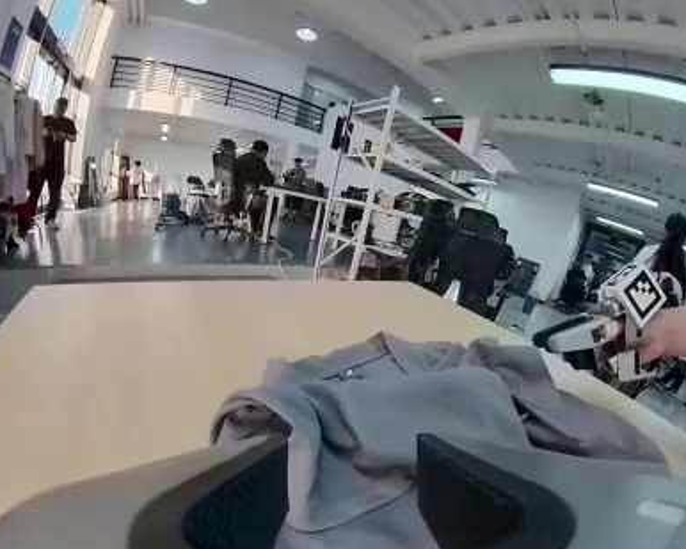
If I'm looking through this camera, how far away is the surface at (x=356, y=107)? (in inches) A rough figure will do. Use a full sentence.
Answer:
The surface at (x=356, y=107) has a depth from the camera of 94 inches.
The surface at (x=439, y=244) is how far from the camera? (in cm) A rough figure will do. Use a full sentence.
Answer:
From the viewpoint of this photo, the surface at (x=439, y=244) is 203 centimetres away.
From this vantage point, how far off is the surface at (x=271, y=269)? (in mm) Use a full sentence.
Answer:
The estimated depth of the surface at (x=271, y=269) from the camera is 2556 millimetres.
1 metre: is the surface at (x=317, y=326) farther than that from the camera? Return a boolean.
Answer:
false
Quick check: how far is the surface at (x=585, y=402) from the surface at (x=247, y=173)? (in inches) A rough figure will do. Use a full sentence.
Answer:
The real-world distance between the surface at (x=585, y=402) and the surface at (x=247, y=173) is approximately 138 inches.
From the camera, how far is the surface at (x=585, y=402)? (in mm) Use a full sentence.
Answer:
The surface at (x=585, y=402) has a depth from the camera of 347 millimetres.
